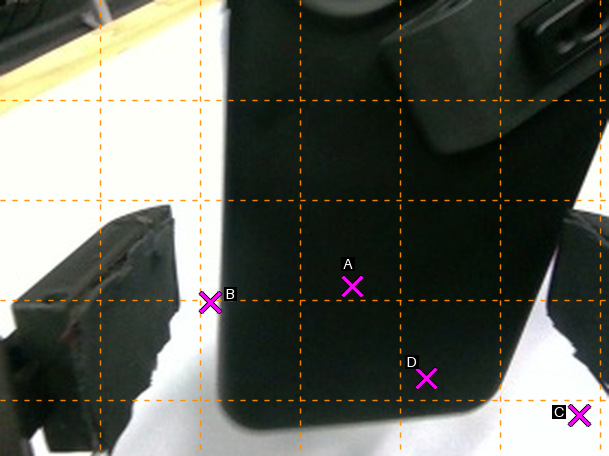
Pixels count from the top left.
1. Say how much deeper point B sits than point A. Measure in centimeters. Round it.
14
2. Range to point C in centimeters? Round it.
20
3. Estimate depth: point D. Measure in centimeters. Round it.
13
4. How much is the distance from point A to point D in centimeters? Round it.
4
